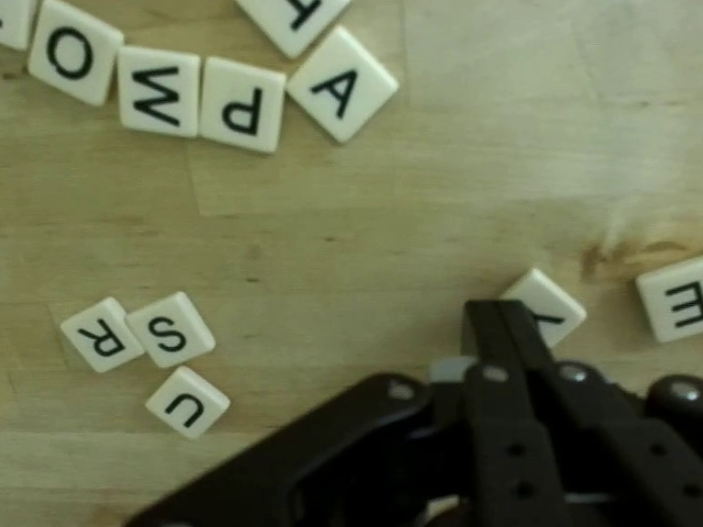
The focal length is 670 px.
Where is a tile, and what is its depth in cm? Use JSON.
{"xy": [76, 39], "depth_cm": 15.2}
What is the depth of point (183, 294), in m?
0.18
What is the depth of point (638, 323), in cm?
17.1
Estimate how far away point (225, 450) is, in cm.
20.8
